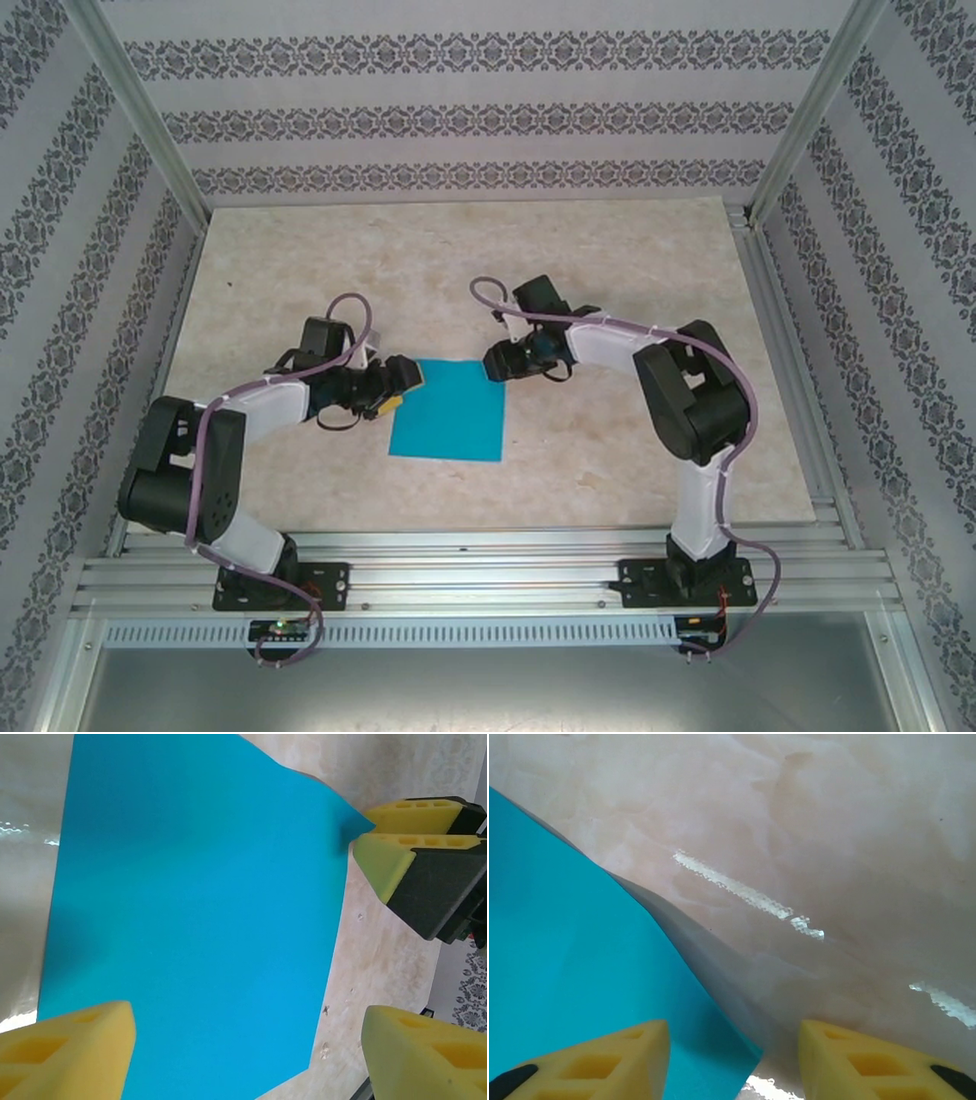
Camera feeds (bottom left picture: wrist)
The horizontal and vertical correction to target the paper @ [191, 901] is 2.3 centimetres left and 1.0 centimetres up.
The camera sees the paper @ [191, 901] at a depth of 13.7 centimetres.
